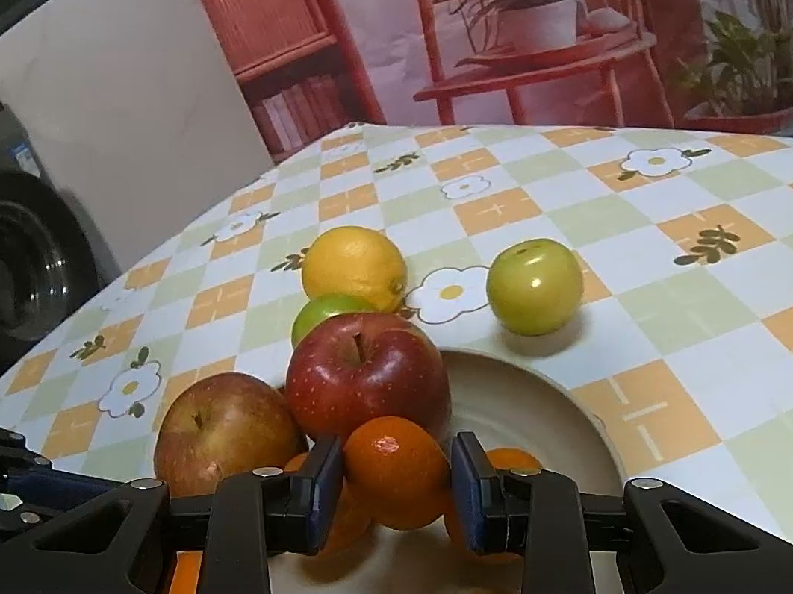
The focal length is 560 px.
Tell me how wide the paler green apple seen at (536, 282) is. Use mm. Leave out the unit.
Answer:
47
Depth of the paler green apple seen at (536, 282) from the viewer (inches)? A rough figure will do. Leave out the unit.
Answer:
10
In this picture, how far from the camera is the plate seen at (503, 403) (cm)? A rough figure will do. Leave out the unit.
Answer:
23
